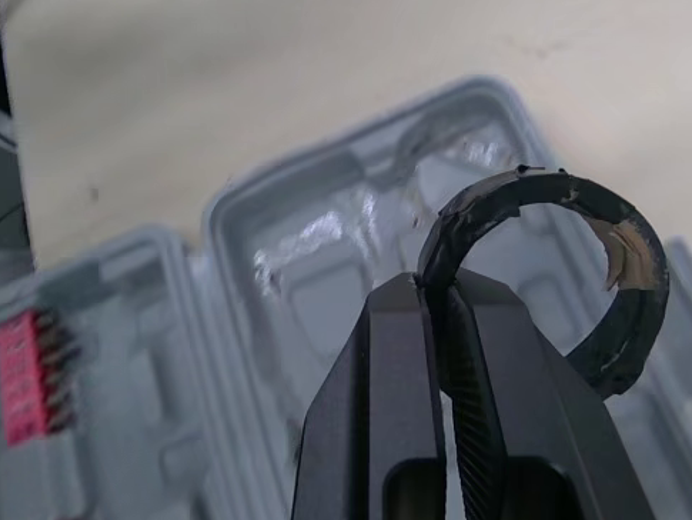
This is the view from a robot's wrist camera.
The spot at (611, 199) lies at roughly 83 millimeters from the camera.
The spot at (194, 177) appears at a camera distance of 237 millimeters.
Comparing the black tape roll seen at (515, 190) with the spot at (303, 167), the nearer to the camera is the black tape roll seen at (515, 190).
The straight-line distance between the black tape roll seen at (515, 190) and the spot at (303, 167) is 131 millimeters.
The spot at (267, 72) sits 242 millimeters from the camera.
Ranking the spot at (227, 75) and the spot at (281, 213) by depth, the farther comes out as the spot at (227, 75).
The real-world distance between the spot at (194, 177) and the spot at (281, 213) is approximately 48 millimeters.
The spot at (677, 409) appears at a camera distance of 149 millimeters.
